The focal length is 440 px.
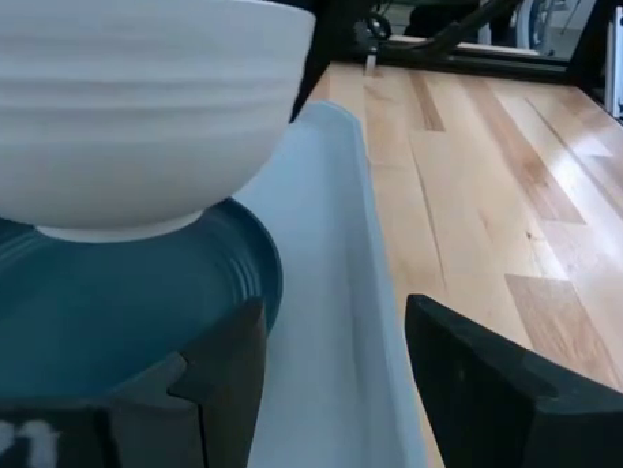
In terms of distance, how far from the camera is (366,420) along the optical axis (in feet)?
0.69

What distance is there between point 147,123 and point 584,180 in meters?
0.44

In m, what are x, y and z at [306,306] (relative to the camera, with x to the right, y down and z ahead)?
(-0.004, 0.043, 0.264)

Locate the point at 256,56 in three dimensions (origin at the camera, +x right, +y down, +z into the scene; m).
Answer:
(-0.014, -0.046, 0.116)

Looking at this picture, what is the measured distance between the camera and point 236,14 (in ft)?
0.34

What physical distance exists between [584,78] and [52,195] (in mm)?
741

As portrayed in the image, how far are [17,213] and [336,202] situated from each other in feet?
0.83

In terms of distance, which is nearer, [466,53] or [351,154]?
[351,154]

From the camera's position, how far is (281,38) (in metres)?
0.12

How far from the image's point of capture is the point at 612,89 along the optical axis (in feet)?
1.94

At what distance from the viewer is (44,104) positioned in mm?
100

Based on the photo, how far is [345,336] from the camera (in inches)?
9.81

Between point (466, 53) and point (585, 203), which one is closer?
point (585, 203)

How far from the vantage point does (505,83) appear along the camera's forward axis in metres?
0.65

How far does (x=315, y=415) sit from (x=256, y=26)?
6.72 inches

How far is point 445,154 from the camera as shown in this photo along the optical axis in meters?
0.45

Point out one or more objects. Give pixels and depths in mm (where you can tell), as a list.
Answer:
- plate (40, 317)
- bowl (79, 112): 102 mm

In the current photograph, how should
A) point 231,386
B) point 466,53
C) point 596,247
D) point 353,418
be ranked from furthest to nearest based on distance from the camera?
point 466,53 > point 596,247 > point 353,418 > point 231,386
